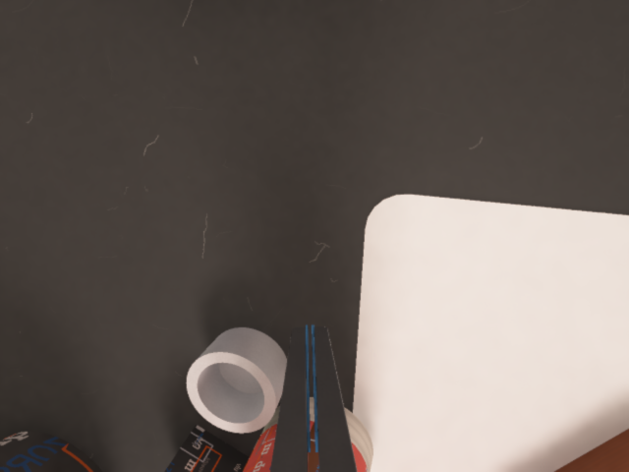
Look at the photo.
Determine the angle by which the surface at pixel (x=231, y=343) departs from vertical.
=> 3 deg.
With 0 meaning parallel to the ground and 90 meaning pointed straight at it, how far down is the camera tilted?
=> 65 deg.
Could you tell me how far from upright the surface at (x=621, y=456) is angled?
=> 0 deg.
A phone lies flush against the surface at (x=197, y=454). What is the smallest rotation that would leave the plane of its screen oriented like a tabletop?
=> 90 deg.
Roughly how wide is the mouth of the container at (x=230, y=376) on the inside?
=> 1.2 inches.
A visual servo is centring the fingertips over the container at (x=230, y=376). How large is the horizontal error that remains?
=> 2.8 inches.
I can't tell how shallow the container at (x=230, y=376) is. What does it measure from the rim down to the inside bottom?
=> 0.7 inches.
